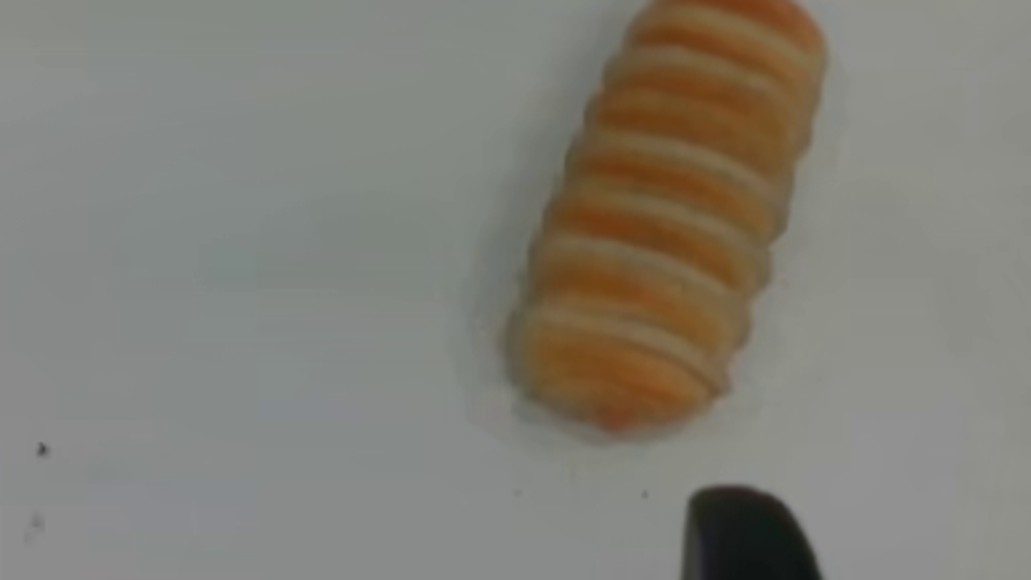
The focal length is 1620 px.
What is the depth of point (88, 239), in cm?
45.5
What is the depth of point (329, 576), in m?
0.406
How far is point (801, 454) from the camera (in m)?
0.425
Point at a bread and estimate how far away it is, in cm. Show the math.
Pixel: (648, 274)
Edges: (569, 164), (773, 238)
Apparent size = √((773 − 569)² + (238 − 164)²) = 217 px
True size ≈ 5.6 cm
Distance = focal length × true size ÷ apparent size = 1620 × 5.6 ÷ 217 = 41.8 cm
